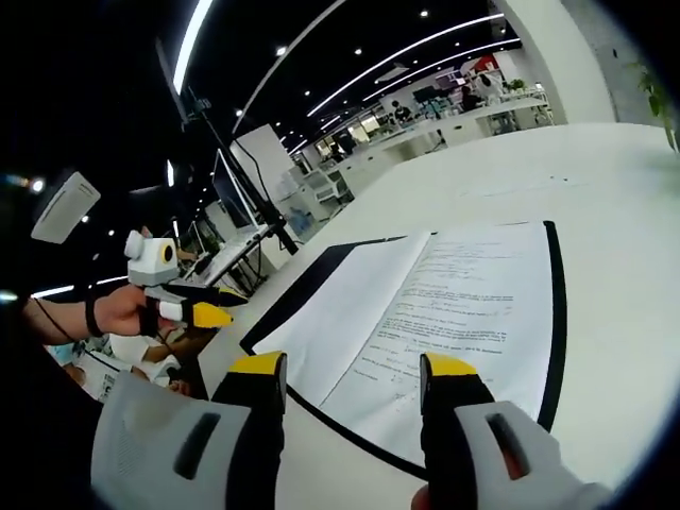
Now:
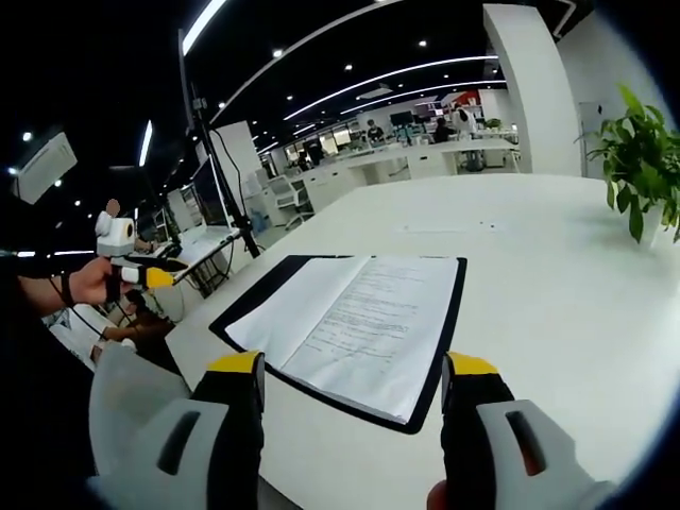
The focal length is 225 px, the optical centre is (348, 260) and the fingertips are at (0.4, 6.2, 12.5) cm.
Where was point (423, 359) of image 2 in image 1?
[537, 380]
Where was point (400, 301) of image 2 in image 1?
[484, 291]
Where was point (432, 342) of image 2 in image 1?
[544, 350]
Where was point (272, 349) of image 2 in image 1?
[310, 374]
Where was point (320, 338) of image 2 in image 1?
[374, 360]
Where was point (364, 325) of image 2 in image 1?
[439, 335]
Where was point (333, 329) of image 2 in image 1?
[392, 345]
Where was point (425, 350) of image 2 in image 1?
[537, 366]
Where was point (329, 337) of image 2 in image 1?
[388, 357]
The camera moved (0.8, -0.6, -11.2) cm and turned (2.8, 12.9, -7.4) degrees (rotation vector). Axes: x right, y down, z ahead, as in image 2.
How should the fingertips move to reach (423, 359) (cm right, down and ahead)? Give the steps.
Same point in image 1: (537, 380)
Lens distortion: too large to triangulate
Estimated depth ≈ 23.2 cm
Right of the camera ≈ 8.6 cm
Down from the camera ≈ 11.5 cm
Offset = (right, down, depth) − fingertips = (8.6, 11.5, 23.2) − (0.4, 6.2, 12.5) = (8.2, 5.3, 10.7) cm
Would the fingertips close on that exact spot? no
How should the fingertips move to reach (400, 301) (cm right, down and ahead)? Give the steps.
Same point in image 1: (484, 291)
Lens distortion: too large to triangulate
Estimated depth ≈ 33.5 cm
Right of the camera ≈ 7.9 cm
Down from the camera ≈ 6.3 cm
Offset = (right, down, depth) − fingertips = (7.9, 6.3, 33.5) − (0.4, 6.2, 12.5) = (7.5, 0.1, 21.0) cm
Would the fingertips close on that exact spot? no
